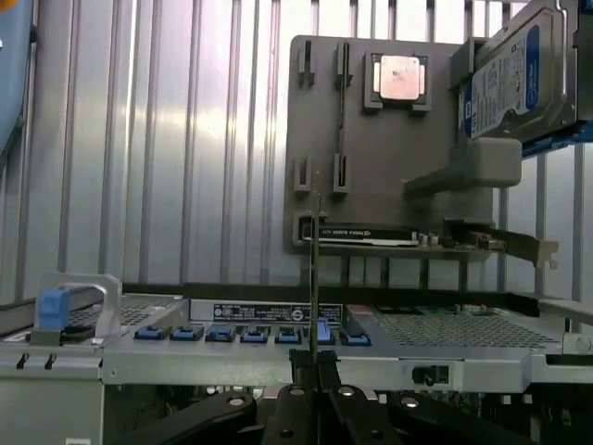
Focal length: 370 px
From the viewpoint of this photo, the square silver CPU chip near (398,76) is 0.348 m away.
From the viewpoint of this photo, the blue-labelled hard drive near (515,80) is 0.268 m away.
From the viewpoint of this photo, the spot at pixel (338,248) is 0.285 m away.
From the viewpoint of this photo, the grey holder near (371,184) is 0.357 m away.
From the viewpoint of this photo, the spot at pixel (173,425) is 0.086 m away.
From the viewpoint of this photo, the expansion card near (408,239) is 0.283 m away.
